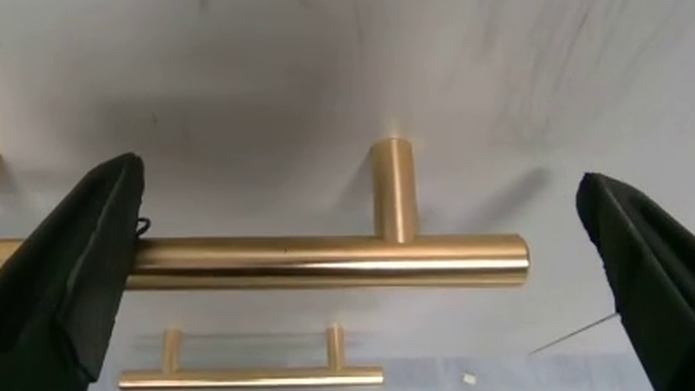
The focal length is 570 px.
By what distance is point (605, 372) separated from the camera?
1.792ft

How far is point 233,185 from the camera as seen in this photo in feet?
0.544

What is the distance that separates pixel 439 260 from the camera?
0.137m

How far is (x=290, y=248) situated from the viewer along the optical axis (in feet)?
0.450

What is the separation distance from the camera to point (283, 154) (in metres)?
0.152

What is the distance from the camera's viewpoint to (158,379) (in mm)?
314

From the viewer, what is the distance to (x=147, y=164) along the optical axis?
15.3 cm

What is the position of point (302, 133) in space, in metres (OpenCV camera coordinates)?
(-0.011, -0.016, 0.143)

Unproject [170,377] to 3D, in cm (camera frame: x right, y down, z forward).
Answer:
(-9.9, 10.2, 31.5)

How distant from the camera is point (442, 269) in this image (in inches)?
5.39

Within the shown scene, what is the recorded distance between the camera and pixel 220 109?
13.4 centimetres

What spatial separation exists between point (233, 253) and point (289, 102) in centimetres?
3.8

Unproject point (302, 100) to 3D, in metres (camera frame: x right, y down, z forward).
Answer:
(-0.010, -0.022, 0.132)
